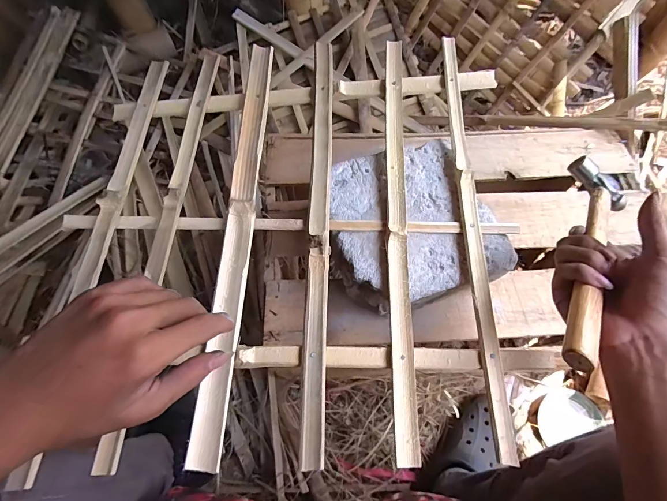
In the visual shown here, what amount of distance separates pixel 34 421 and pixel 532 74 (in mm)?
1120

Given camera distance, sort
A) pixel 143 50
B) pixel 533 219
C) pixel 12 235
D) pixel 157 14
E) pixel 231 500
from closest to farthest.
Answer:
1. pixel 231 500
2. pixel 533 219
3. pixel 12 235
4. pixel 143 50
5. pixel 157 14

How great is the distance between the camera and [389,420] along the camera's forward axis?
0.69 m

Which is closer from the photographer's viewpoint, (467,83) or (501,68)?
(467,83)

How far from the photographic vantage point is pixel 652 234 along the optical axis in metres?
0.28

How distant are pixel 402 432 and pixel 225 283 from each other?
0.744 feet

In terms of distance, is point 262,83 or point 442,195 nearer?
point 442,195

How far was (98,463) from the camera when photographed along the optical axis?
0.963 feet

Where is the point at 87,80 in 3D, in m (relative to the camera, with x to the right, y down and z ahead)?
(-0.772, -0.533, 1.080)

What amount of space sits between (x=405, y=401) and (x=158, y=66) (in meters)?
0.54

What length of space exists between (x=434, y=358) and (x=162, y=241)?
31.3 cm

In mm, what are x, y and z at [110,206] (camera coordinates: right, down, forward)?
(-252, -50, 389)

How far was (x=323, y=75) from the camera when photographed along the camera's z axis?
1.567 ft

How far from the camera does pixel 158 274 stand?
1.204ft

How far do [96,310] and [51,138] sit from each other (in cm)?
102.5

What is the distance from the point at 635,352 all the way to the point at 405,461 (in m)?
0.20

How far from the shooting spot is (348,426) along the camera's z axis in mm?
688

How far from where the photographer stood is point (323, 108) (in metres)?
0.45

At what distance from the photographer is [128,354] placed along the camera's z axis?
196 mm

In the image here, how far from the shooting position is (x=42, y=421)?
0.19 metres

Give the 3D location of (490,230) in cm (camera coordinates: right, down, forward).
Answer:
(18.2, -2.4, 40.0)

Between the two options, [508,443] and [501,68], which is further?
[501,68]

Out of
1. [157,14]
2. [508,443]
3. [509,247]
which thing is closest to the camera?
[508,443]
